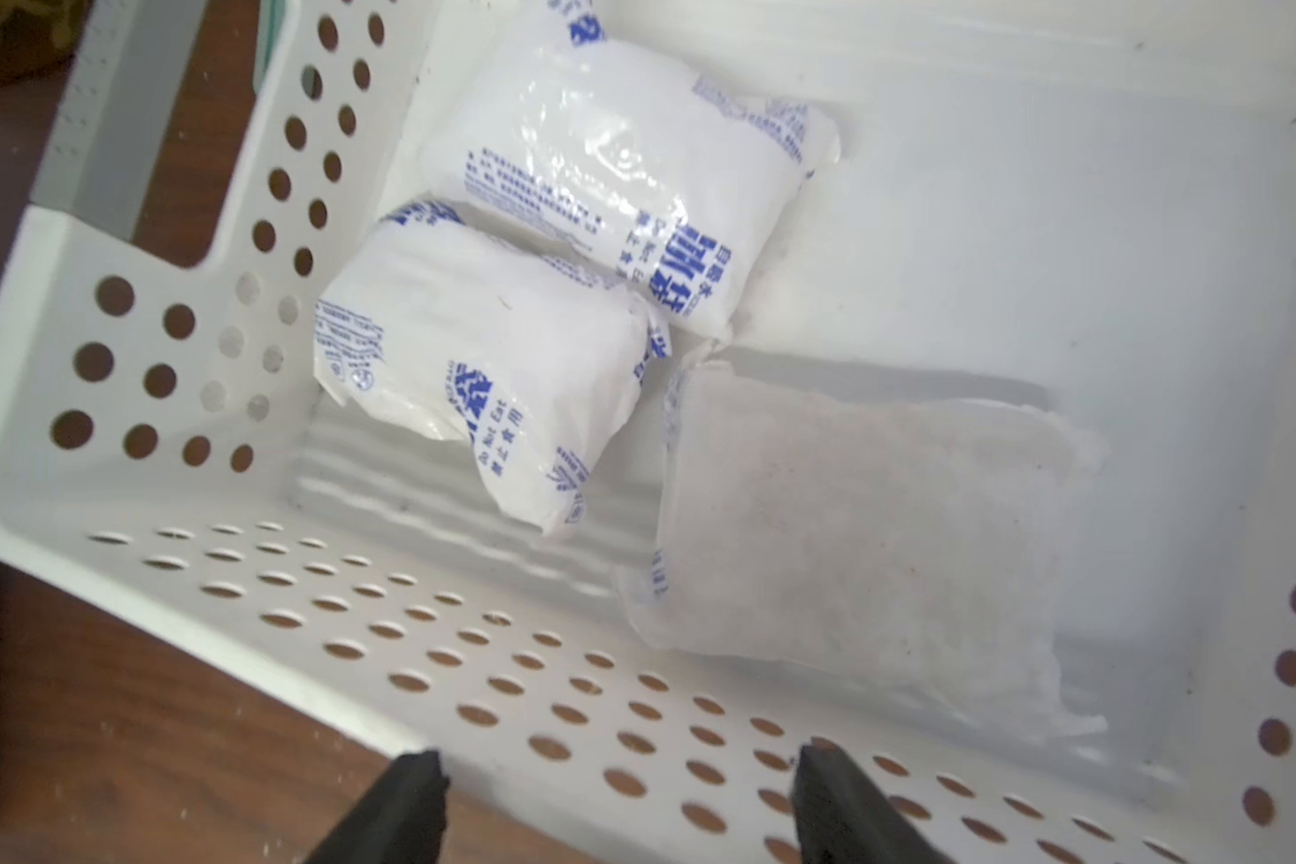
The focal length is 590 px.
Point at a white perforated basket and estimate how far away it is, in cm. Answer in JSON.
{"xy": [1112, 212], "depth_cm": 17.3}
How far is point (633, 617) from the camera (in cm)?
16.6
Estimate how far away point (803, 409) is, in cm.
16.8
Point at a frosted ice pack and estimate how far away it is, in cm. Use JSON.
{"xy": [647, 168], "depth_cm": 16.3}
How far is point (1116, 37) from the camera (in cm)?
17.6
